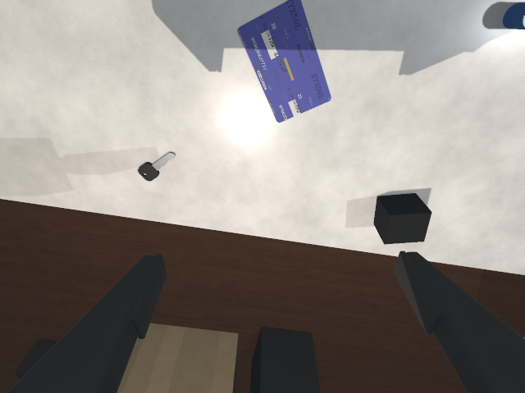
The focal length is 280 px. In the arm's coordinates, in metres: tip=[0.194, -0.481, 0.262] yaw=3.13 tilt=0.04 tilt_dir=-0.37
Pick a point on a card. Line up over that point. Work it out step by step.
Card: pixel (285, 60)
Spot straight below the gripper: (274, 135)
Error right in the picture: about 0.008 m
Error up in the picture: about 0.067 m
Picture right, in the arm's axes = (cos(yaw), sin(yaw)) = (cos(3.13), sin(3.13)) = (-1.000, 0.012)
Picture up, in the arm's axes = (-sin(yaw), cos(yaw)) = (-0.012, -1.000)
Move = error right * picture right + error up * picture up = 0.008 * (-1.000, 0.012) + 0.067 * (-0.012, -1.000) = (-0.009, -0.067) m
New position = tip + move = (0.194, -0.481) + (-0.009, -0.067) = (0.185, -0.548) m
Length of the move = sqrt((-0.009)^2 + (-0.067)^2) = 0.068 m
Lined up already (within 0.02 m)? 0.068 >= 0.02, so no
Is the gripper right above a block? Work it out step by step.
Block: pixel (401, 219)
Spot straight below the gripper: (274, 135)
Error right in the picture: about 0.128 m
Error up in the picture: about -0.073 m
Picture right, in the arm's axes = (cos(yaw), sin(yaw)) = (cos(3.13), sin(3.13)) = (-1.000, 0.012)
Picture up, in the arm's axes = (-sin(yaw), cos(yaw)) = (-0.012, -1.000)
Move = error right * picture right + error up * picture up = 0.128 * (-1.000, 0.012) + (-0.073) * (-0.012, -1.000) = (-0.127, 0.075) m
New position = tip + move = (0.194, -0.481) + (-0.127, 0.075) = (0.067, -0.406) m
Length of the move = sqrt((-0.127)^2 + 0.075^2) = 0.147 m
Lined up (within 0.02 m)? 0.147 >= 0.02, so no
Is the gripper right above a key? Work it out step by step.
Key: pixel (154, 167)
Spot straight below the gripper: (274, 135)
Error right in the picture: about -0.127 m
Error up in the picture: about -0.034 m
Picture right, in the arm's axes = (cos(yaw), sin(yaw)) = (cos(3.13), sin(3.13)) = (-1.000, 0.012)
Picture up, in the arm's axes = (-sin(yaw), cos(yaw)) = (-0.012, -1.000)
Move = error right * picture right + error up * picture up = -0.127 * (-1.000, 0.012) + (-0.034) * (-0.012, -1.000) = (0.127, 0.032) m
New position = tip + move = (0.194, -0.481) + (0.127, 0.032) = (0.321, -0.449) m
Length of the move = sqrt(0.127^2 + 0.032^2) = 0.131 m
Lined up (within 0.02 m)? 0.131 >= 0.02, so no
